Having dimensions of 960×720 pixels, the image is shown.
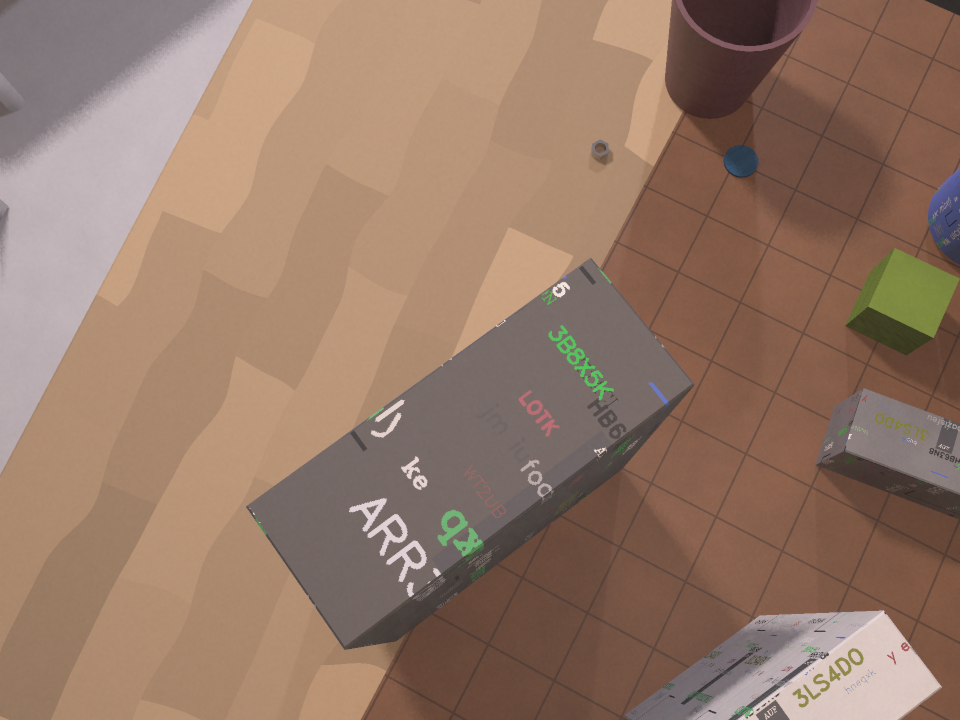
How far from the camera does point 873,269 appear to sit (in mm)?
594

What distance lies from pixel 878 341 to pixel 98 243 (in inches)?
49.34

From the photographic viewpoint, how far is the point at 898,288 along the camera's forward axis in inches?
22.04

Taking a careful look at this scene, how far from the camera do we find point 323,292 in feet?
1.974

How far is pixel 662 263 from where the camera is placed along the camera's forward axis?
603 millimetres

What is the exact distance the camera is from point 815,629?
1.406ft

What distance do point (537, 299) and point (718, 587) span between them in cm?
25.2

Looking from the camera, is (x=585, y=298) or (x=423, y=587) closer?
(x=423, y=587)

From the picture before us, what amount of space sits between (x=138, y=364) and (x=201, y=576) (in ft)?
0.409

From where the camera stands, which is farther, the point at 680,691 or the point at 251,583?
the point at 251,583

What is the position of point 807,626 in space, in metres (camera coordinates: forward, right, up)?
(0.445, 0.138, -0.113)

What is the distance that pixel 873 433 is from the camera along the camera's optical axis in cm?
52.9

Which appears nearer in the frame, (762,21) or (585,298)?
(585,298)

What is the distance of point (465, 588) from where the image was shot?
1.827 ft

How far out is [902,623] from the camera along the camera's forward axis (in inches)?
21.79

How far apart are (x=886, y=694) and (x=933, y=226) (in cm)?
31.6

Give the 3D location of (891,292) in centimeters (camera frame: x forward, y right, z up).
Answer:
(55.9, 21.8, 3.6)
